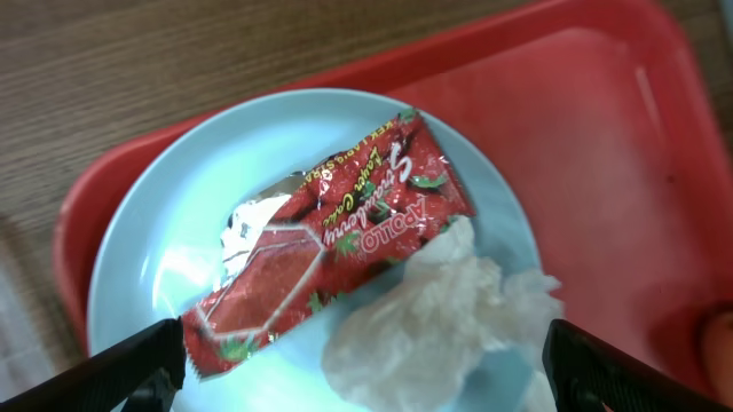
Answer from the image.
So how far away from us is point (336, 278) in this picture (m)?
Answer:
That's 0.159 meters.
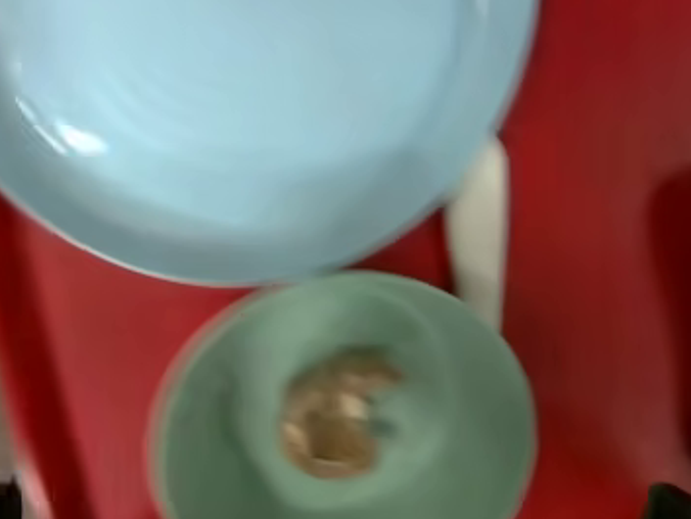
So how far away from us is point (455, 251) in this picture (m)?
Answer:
That's 0.230 meters.
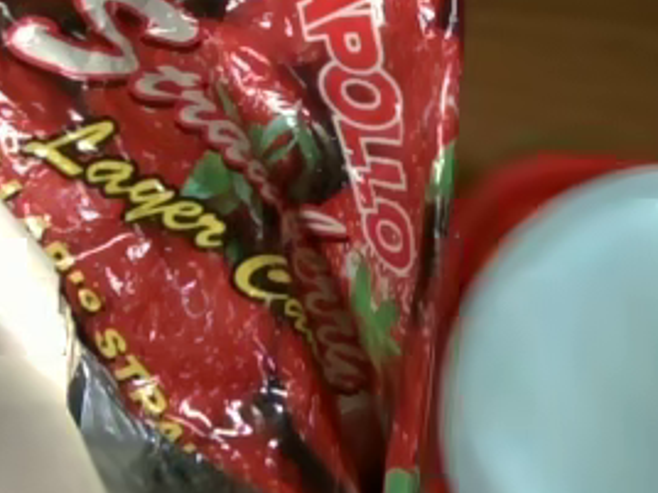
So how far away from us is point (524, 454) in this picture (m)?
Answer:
That's 0.299 meters.
